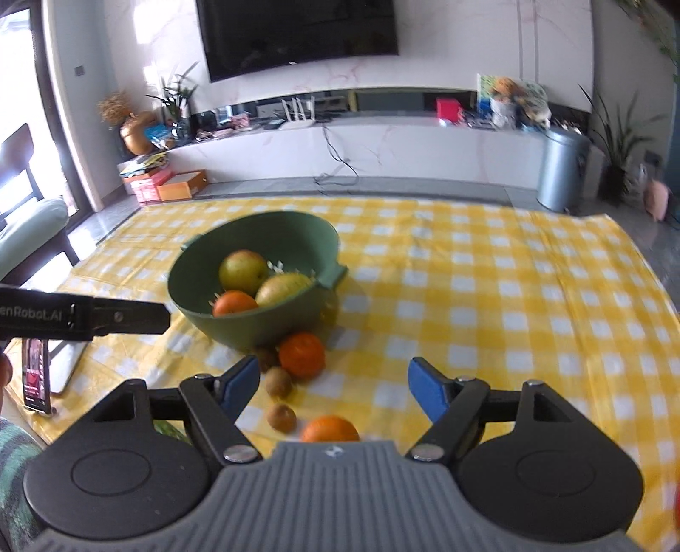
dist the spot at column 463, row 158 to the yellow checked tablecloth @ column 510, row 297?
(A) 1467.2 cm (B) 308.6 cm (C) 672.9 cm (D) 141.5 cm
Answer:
D
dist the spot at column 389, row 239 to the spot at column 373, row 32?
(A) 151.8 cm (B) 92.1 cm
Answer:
A
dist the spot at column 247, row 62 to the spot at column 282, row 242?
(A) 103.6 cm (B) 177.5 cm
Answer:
B
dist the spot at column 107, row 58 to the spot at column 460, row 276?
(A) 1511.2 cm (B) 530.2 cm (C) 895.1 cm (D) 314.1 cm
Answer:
D
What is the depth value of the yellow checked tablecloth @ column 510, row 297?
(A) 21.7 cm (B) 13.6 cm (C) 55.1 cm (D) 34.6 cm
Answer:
D
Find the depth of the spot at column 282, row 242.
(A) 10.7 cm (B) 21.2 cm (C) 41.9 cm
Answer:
C
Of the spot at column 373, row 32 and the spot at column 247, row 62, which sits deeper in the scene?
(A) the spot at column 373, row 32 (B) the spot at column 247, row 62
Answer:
B
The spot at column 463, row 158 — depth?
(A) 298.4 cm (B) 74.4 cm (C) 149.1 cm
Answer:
C
